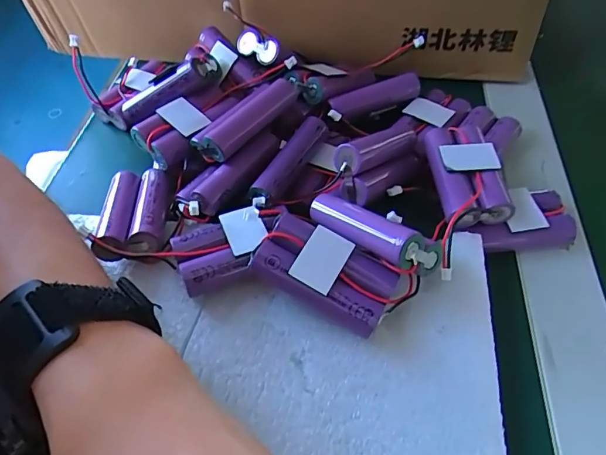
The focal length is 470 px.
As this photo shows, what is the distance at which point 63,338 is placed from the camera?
162mm

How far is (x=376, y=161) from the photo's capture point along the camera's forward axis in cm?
26.4

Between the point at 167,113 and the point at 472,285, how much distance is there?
20.5 centimetres

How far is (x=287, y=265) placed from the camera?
21.8cm

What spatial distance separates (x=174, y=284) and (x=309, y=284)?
76mm

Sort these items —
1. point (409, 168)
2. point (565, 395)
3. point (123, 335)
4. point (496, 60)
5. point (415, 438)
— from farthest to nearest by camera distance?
1. point (496, 60)
2. point (409, 168)
3. point (565, 395)
4. point (415, 438)
5. point (123, 335)

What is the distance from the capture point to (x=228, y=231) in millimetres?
244

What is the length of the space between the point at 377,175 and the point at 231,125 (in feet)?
0.312

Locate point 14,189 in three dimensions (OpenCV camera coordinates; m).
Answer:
(-0.150, -0.020, 0.243)

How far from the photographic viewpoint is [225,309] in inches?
9.44

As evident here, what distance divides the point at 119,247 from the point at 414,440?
0.167 m

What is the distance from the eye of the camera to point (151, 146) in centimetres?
28.4

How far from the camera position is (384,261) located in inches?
8.66

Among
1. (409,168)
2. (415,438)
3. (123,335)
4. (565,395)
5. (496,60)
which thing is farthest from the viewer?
(496,60)

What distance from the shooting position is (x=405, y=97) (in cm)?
32.4

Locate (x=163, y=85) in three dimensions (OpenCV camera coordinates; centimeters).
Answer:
(-9.2, -9.3, 30.5)

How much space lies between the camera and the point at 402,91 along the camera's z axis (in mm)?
322

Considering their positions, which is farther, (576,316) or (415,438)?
(576,316)

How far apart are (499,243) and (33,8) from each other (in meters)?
0.394

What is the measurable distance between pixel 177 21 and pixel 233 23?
2.19 inches

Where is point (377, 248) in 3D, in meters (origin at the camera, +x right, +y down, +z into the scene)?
(0.035, 0.010, 0.220)

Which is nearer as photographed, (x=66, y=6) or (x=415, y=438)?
(x=415, y=438)

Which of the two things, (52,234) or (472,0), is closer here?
(52,234)
